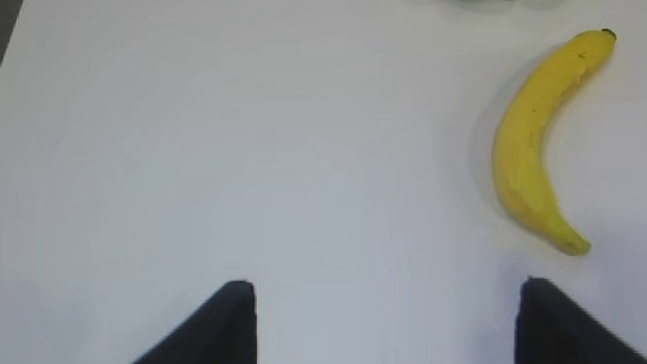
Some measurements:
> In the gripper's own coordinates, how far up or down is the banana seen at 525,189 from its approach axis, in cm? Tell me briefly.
Shift 8.6 cm down.
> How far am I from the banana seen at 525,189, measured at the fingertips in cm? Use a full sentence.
The gap between the jaw tips and the banana seen at 525,189 is about 29.9 cm.
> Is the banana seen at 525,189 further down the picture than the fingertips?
No.
